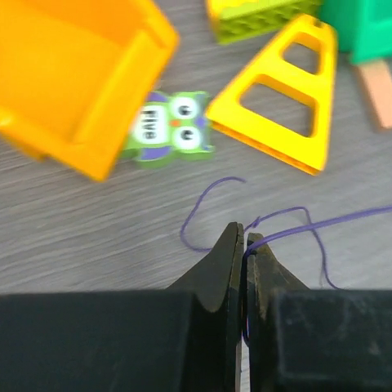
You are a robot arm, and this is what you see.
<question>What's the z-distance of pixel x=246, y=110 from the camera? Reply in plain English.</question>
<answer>Around 10.3 inches.</answer>
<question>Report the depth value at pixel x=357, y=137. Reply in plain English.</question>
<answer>The camera is 10.9 inches from pixel x=357, y=137.</answer>
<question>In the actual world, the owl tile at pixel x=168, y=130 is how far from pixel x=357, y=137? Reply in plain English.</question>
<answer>Close to 6.0 inches.</answer>
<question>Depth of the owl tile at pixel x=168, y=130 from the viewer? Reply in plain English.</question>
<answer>Roughly 10.0 inches from the viewpoint.</answer>
